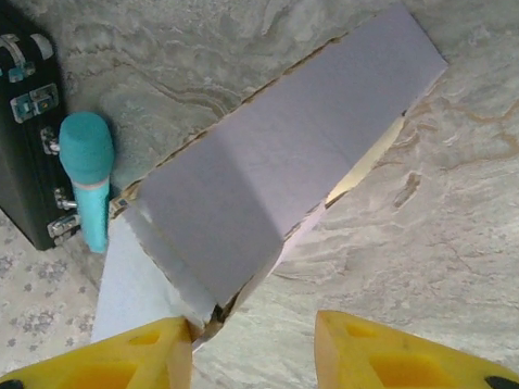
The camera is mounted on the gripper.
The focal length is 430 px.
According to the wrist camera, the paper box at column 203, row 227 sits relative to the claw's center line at 2.3 centimetres up.
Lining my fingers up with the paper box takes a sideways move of 1.1 centimetres left.
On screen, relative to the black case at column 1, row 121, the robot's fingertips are lower.
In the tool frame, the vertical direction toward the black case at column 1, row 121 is down.
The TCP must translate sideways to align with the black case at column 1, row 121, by 21.3 centimetres left.
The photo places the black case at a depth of 36.1 centimetres.
